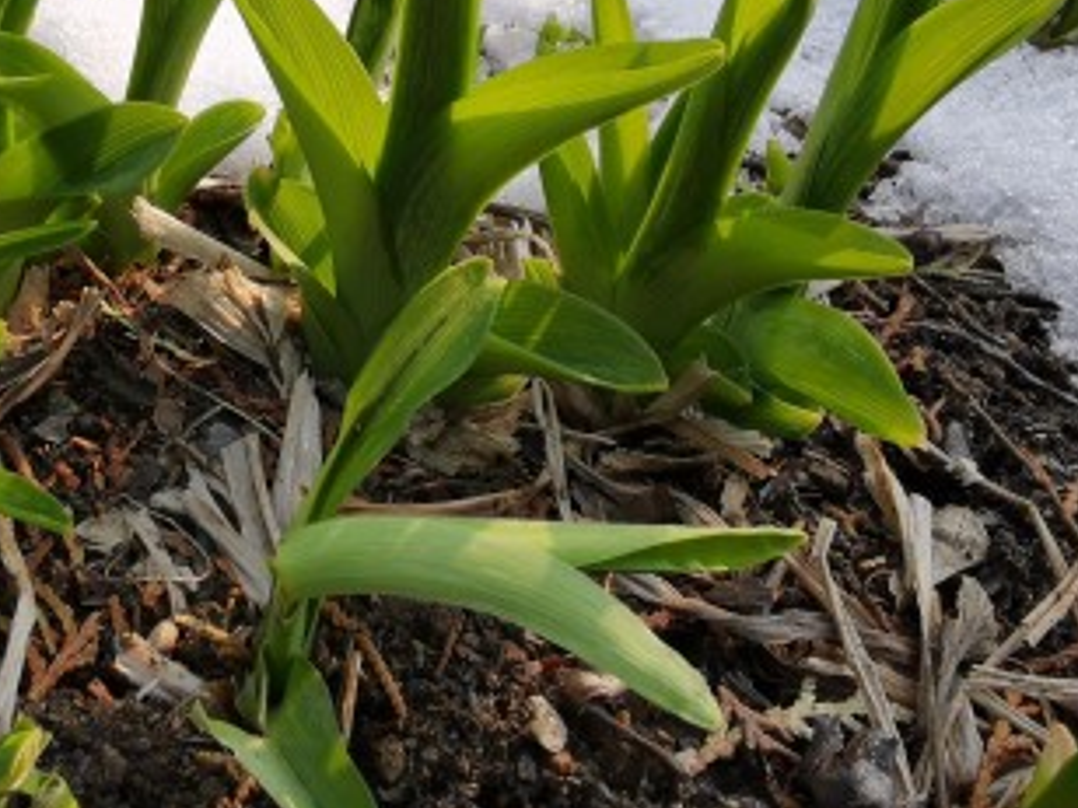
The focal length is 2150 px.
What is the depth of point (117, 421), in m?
0.472
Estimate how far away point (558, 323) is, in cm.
44.2
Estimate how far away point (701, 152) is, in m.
0.437
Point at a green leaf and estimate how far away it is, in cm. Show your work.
Location: (530, 585)
Edges: (278, 550), (789, 550)
Size in pixels = 789 - 278 = 511 px
True size ~ 8.7 cm
Distance = focal length * true size / size in pixels = 2150 * 8.7 / 511 = 36.6 cm
